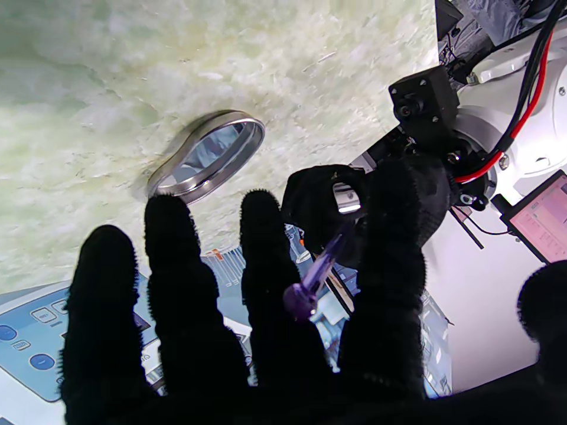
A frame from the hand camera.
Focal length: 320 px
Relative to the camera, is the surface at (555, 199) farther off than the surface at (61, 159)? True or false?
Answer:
True
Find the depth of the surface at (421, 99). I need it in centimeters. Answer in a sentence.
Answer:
The camera is separated from the surface at (421, 99) by 23.2 cm.
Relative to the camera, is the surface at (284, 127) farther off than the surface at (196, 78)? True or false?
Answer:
True
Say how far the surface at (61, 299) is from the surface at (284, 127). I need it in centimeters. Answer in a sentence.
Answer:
The distance from the surface at (61, 299) to the surface at (284, 127) is 49.7 cm.
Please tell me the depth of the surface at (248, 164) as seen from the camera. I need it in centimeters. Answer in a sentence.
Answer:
Along the camera's viewing axis, the surface at (248, 164) is 56.9 cm out.
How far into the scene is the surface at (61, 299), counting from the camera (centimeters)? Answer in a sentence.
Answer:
The surface at (61, 299) is at a depth of 57.6 cm.
